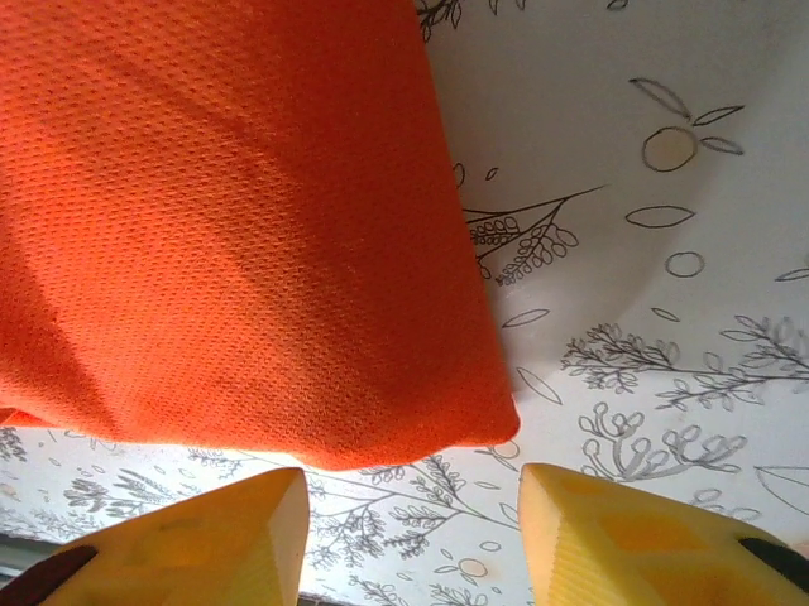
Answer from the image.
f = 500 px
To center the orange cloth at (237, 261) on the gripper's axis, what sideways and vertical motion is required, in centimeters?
Left: 3.0 cm, up: 4.3 cm
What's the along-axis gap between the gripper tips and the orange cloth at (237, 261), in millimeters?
8 mm
